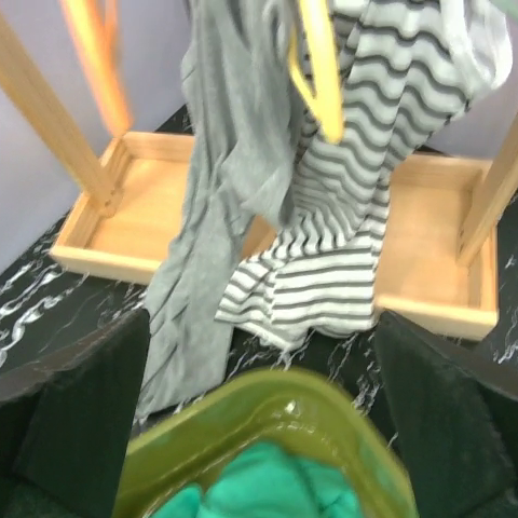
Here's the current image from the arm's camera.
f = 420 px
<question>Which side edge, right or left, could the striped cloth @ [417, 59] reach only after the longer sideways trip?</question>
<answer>left</answer>
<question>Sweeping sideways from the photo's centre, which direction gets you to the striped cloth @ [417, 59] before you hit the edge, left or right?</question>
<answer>right</answer>
